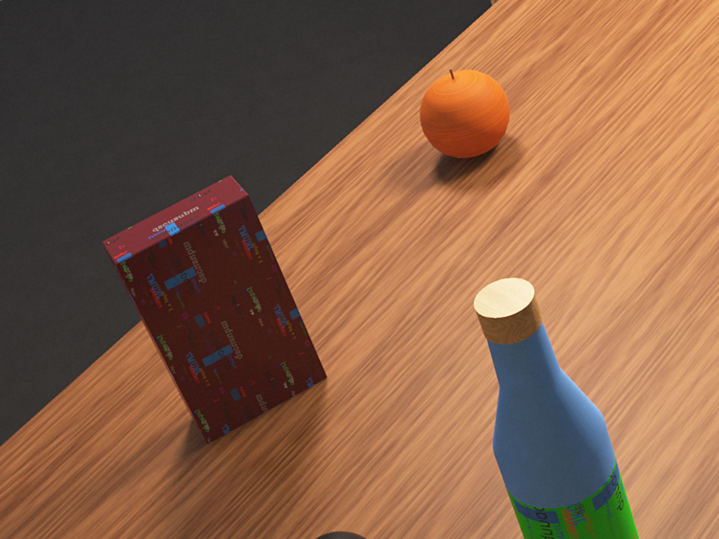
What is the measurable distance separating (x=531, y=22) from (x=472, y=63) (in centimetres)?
8.4

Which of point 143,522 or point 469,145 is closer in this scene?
point 143,522

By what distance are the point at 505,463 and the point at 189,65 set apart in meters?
3.017

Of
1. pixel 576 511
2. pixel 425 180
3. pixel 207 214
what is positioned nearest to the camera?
pixel 576 511

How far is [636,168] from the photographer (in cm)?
115.0

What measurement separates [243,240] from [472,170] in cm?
31.8

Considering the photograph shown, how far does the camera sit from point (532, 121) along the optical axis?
1.262m

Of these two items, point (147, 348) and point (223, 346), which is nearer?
point (223, 346)

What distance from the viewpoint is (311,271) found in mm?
1179

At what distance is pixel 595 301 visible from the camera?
1.028 metres

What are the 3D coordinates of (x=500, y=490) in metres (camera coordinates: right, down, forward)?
(0.091, 0.143, 0.903)

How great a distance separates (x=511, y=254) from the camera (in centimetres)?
110.8

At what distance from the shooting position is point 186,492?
1.000 metres

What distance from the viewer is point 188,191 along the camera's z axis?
121.14 inches

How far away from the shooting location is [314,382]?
3.450 feet

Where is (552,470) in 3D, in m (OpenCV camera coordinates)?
(0.097, 0.101, 0.702)

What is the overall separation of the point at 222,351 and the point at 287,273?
19.4 centimetres
